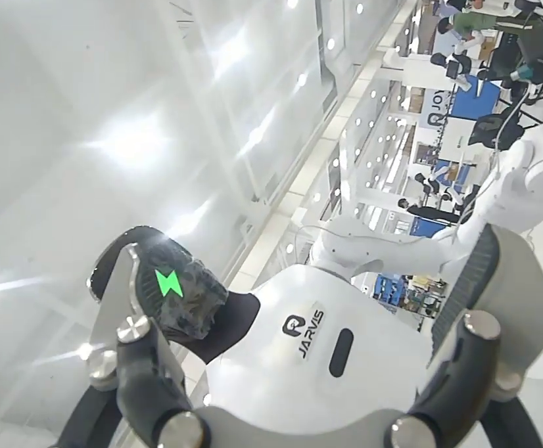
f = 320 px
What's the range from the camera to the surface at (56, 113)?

about 3097 mm

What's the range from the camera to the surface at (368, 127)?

about 6621 mm

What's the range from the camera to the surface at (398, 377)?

about 431 mm

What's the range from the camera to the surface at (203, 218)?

about 4812 mm

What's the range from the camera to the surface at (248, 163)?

about 5168 mm

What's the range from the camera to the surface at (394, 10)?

about 7087 mm

